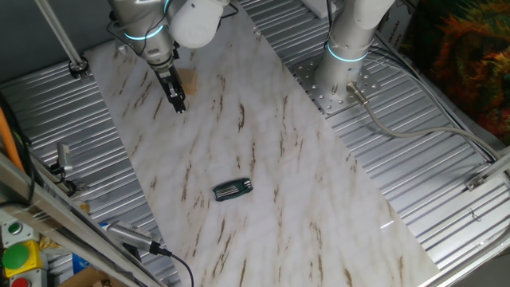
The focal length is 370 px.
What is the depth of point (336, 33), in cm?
103.7
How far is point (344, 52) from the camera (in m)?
1.063
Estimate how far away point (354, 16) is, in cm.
94.7
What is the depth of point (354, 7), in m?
0.920
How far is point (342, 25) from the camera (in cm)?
100.1
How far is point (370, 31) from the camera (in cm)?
99.9
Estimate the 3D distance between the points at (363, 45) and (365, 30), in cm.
6.2
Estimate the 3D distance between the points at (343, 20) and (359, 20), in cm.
5.6
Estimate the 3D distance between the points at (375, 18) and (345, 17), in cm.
7.7
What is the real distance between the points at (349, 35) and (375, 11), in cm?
9.9
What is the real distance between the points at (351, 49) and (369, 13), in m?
0.136
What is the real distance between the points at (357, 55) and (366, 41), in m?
0.054
